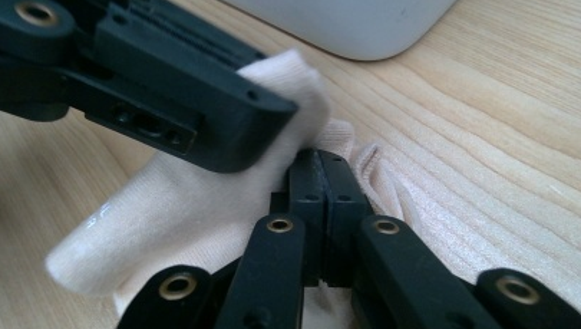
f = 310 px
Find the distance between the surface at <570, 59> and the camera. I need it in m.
0.133
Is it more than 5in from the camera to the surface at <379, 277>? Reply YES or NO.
NO
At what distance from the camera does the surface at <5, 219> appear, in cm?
13.5
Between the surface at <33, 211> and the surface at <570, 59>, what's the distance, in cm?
24.1
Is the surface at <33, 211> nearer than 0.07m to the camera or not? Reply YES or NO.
NO
